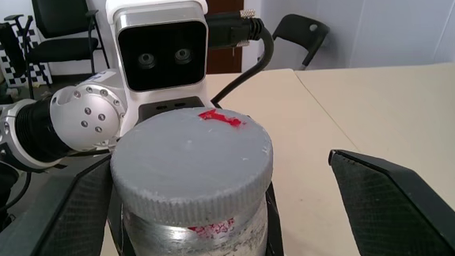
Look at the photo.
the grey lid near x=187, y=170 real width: 4 centimeters.
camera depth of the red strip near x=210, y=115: 11 centimeters.
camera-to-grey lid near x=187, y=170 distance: 8 centimeters.
